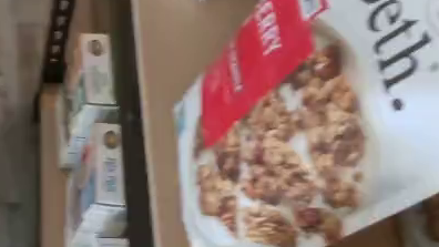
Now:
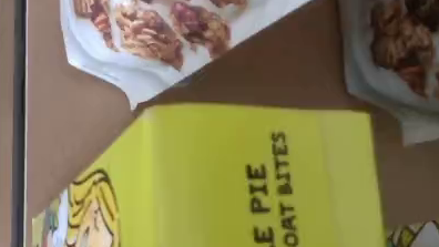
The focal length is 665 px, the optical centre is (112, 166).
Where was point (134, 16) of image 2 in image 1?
[259, 214]
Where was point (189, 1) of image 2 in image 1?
[309, 205]
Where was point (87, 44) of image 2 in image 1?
[211, 235]
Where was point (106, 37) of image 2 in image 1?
[231, 229]
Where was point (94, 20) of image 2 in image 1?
[220, 217]
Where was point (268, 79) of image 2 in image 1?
out of view
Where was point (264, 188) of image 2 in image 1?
out of view
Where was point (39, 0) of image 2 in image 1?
[163, 202]
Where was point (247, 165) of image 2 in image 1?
out of view
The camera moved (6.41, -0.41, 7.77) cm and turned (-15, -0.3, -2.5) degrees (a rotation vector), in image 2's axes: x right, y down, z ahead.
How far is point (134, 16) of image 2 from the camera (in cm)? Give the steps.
Match in image 1: (259, 214)
Lens distortion: small
Without the rotation = (259, 214) rotated by (15, 0.3, 2.5) degrees = (266, 45)
Shift in x = 266 - 134 = 132 px
Pixels from centre = 266 - 112 = 154 px
Depth = (focal length * move right - pixels from centre * move ahead) / shift = (665 * 6.41 - 154 * 7.77) / 132 = (4262.65 - 1196.58) / 132 = 3066.07 / 132 = 23.2 cm
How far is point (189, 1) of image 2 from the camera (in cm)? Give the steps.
Match in image 1: (309, 205)
Lens distortion: small
Without the rotation = (309, 205) rotated by (15, 0.3, 2.5) degrees = (318, 38)
Shift in x = 318 - 189 = 129 px
Pixels from centre = 318 - 112 = 206 px
Depth = (focal length * move right - pixels from centre * move ahead) / shift = (665 * 6.41 - 206 * 7.77) / 129 = (4262.65 - 1600.62) / 129 = 2662.03 / 129 = 20.6 cm
